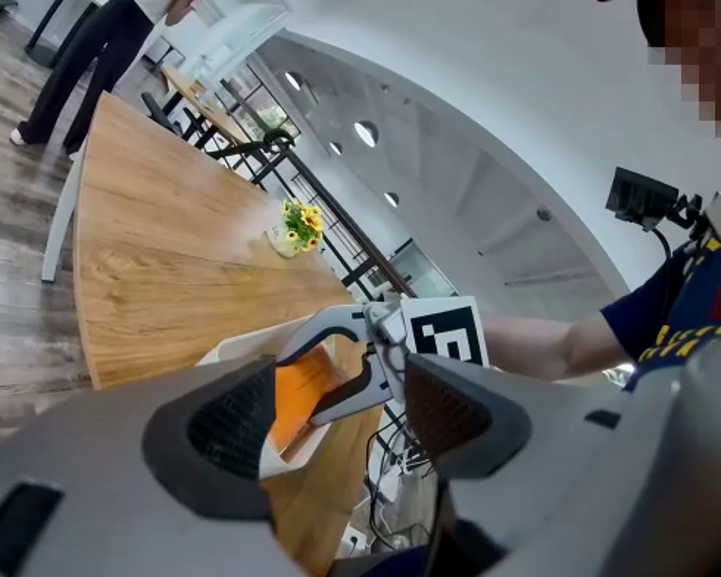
1. Is it the packet seen at x=299, y=398 or the surface at x=445, y=111 that's farther from the camera? Answer in a sentence.
Depth comparison of the packet seen at x=299, y=398 and the surface at x=445, y=111: the farther is the surface at x=445, y=111.
2. Please estimate how far the container seen at x=233, y=345 lies from the surface at x=499, y=143. Answer in a sentence.
The surface at x=499, y=143 lies at a distance from the container seen at x=233, y=345 of about 1.78 m.
3. quick q: the container seen at x=233, y=345 under 0.07 m from the cam? (yes/no)
no
4. Which is at less depth: the surface at x=408, y=328 or the surface at x=499, y=143? Answer in a sentence.
Out of the surface at x=408, y=328 and the surface at x=499, y=143, closest to the camera is the surface at x=408, y=328.
5. Depth estimate for the surface at x=317, y=47, please. Answer in a sentence.
The surface at x=317, y=47 is at a depth of 1.69 m.
6. How far from the camera would you say the surface at x=531, y=199 is? Answer in a sentence.
Measured from the camera, the surface at x=531, y=199 is 2.98 m away.
7. Measure the straight-line distance from the packet seen at x=299, y=398 to the surface at x=317, y=47. Answer in a sentence.
A straight line from the packet seen at x=299, y=398 to the surface at x=317, y=47 would be 3.34 m long.
